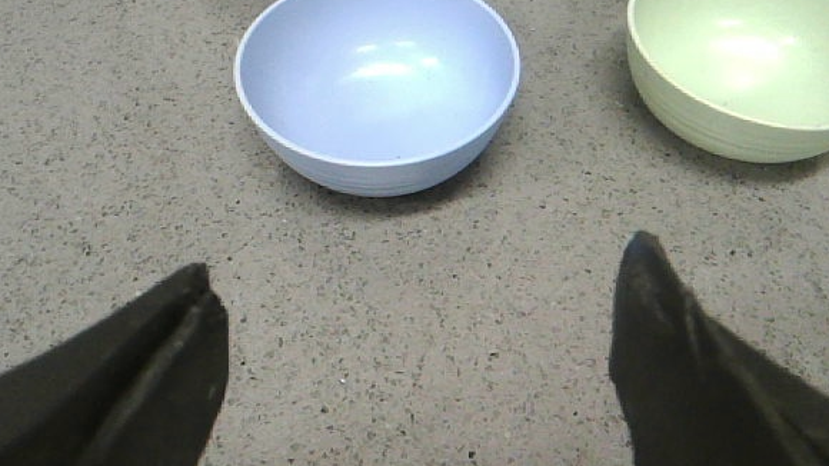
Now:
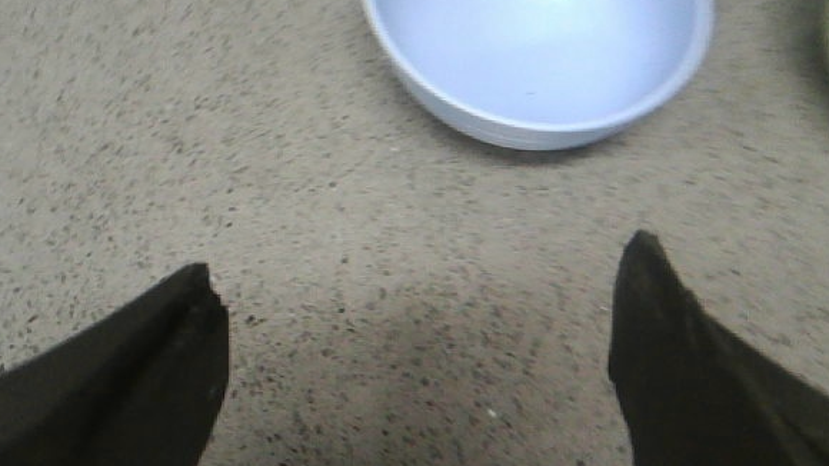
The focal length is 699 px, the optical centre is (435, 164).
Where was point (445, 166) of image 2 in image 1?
[330, 227]
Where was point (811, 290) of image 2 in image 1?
hidden
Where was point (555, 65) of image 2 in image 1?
[415, 131]
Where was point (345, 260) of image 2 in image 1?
[244, 320]
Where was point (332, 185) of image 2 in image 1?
[229, 259]
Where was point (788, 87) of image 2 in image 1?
[614, 121]
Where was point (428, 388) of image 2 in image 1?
[327, 415]
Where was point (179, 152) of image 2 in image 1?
[88, 254]
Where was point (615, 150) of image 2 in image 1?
[476, 191]
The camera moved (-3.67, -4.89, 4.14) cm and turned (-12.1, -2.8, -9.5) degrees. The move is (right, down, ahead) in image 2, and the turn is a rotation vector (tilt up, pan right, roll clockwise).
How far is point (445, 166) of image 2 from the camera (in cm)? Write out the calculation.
Match in image 1: (330, 227)
Lens distortion: small
With the camera's turn undone = (330, 227) rotated by (12.1, 2.8, 9.5) degrees = (367, 64)
Disparity in y = 64 − 166 = -102 px
Pixels from centre = 64 − 164 = -100 px
Depth = (focal length × move down − pixels from centre × move ahead) ÷ disparity = (699 × (-4.89) − (-100) × 4.14) ÷ (-102) = (-3418.11 − (-414)) ÷ (-102) = -3004.11 ÷ (-102) = 29.5 cm
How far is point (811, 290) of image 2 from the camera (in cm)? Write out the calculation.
Match in image 1: hidden, so can't triangulate
Depth by eye ≈ 27.7 cm
